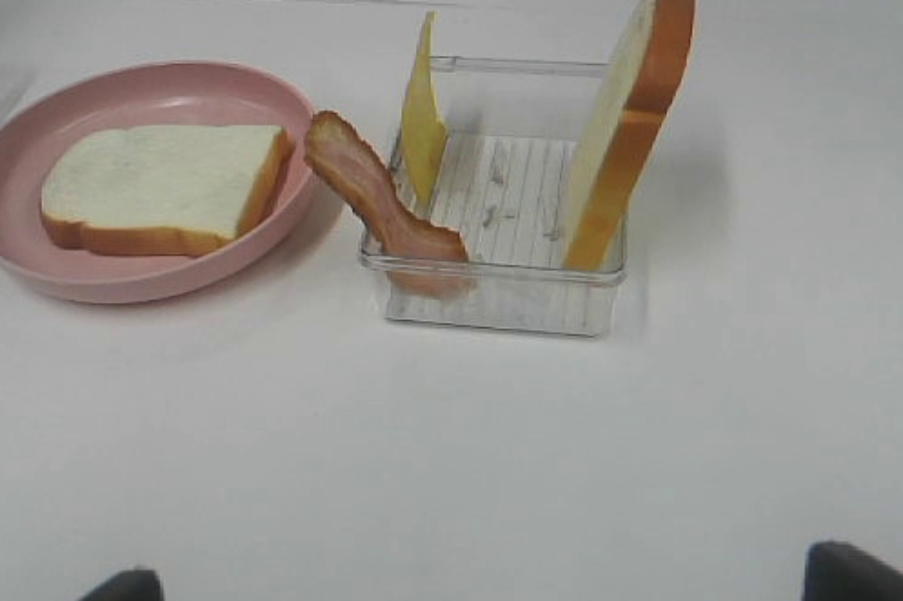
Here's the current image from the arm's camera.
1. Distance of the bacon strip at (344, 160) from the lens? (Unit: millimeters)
Estimated at 439 mm.
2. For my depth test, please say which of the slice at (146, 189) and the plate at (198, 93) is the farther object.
The farther one is the plate.
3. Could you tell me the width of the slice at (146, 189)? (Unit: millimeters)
Around 129 mm across.
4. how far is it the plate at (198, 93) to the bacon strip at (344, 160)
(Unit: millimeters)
I get 216 mm.
